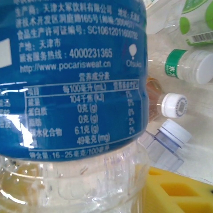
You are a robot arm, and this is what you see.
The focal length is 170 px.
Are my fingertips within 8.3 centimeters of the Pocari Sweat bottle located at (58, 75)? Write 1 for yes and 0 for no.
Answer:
1
